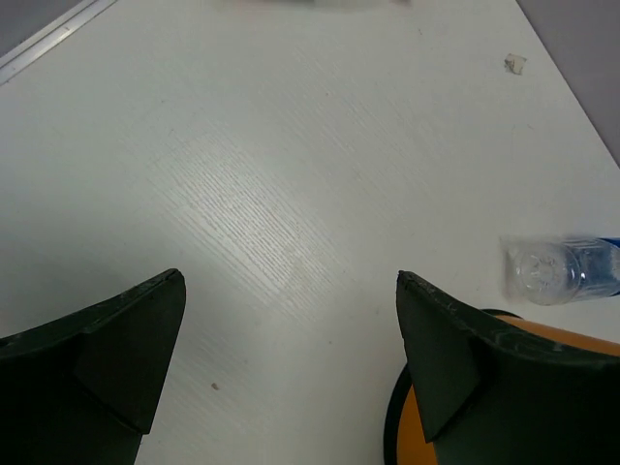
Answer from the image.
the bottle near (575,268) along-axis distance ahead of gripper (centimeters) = 12.9
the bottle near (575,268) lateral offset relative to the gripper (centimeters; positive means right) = 27.3
